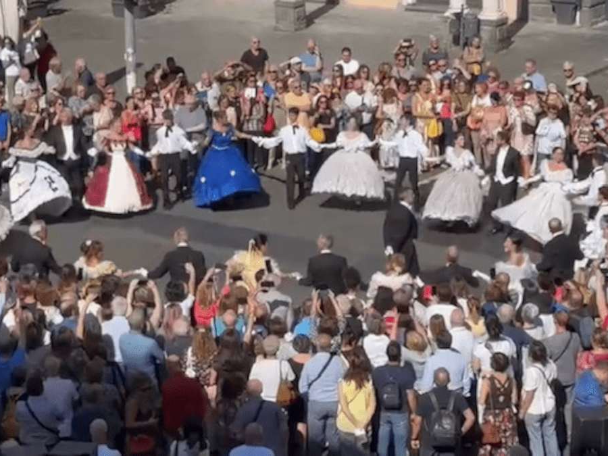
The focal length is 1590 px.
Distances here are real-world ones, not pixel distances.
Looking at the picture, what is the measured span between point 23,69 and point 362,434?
1226cm

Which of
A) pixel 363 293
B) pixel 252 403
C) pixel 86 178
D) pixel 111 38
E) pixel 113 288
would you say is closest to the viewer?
pixel 252 403

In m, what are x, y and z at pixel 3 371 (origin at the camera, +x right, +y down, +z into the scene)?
(-2.44, 1.16, 12.91)

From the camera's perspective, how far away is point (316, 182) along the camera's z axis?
791 inches

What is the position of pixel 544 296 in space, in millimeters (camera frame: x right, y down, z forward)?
(2104, 596, 13928)

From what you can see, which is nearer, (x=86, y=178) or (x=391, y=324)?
(x=391, y=324)

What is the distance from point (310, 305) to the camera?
13.8 m

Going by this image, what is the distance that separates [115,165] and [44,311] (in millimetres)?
5774

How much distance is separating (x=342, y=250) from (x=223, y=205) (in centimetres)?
215

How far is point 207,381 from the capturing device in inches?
514

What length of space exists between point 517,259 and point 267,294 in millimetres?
2748

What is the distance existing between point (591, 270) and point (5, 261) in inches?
220

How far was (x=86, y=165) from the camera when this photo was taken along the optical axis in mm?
20717

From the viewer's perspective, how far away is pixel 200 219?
20.1m

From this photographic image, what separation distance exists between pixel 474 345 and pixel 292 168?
7.62m

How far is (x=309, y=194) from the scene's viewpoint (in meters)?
21.0

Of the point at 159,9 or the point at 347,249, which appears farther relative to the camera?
the point at 159,9

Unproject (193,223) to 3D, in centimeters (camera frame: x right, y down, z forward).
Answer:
(-139, -5, 2001)

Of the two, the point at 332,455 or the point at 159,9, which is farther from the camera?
the point at 159,9

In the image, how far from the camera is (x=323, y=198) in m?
20.9

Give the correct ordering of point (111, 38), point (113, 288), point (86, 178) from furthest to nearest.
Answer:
point (111, 38)
point (86, 178)
point (113, 288)

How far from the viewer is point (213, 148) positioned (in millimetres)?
19993

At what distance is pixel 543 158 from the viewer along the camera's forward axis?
20020 millimetres
